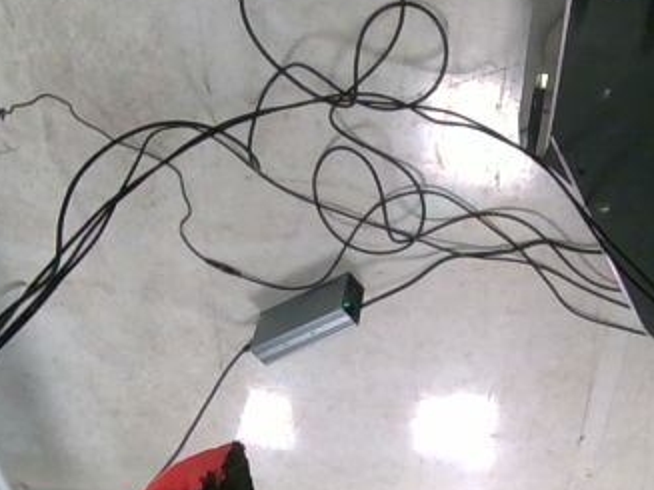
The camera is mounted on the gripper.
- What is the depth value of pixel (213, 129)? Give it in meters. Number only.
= 1.24
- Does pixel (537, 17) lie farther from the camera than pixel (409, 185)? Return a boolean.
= false
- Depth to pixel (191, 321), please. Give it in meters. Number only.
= 1.53
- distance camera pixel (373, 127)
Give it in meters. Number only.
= 1.22
